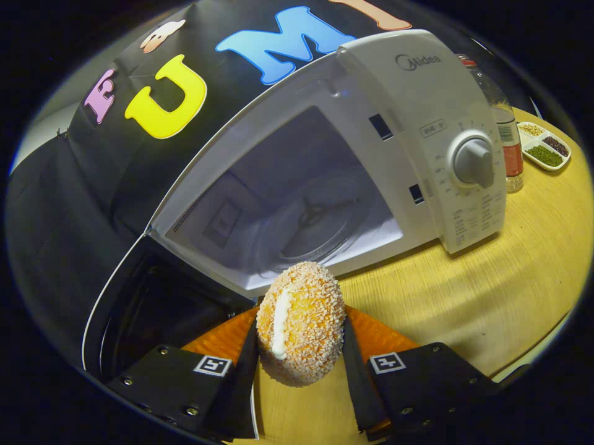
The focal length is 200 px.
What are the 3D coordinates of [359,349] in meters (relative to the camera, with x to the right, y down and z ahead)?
(0.033, 0.075, 0.080)

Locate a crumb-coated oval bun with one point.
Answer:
[300, 309]

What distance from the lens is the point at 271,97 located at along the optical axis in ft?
0.378

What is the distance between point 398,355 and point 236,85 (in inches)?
23.85

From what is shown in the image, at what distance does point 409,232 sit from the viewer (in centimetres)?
19.0

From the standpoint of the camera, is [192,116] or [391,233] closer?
[391,233]

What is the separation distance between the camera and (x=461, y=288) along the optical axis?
0.139 meters

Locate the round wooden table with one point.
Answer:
[495, 291]

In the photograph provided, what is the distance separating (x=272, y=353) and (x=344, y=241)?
0.589ft

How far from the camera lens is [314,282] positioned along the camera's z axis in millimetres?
117

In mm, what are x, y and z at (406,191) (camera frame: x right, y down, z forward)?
(99, -33, 159)

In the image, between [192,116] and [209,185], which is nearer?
[209,185]

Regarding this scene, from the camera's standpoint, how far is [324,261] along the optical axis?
0.792 ft

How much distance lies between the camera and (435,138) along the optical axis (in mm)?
91

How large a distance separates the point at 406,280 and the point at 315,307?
147 millimetres

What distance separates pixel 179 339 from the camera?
0.174 metres

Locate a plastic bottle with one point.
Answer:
[508,148]

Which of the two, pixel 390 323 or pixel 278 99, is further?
pixel 390 323

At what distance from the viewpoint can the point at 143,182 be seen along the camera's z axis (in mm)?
567

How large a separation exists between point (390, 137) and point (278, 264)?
242 millimetres

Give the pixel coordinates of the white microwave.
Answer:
(414, 93)
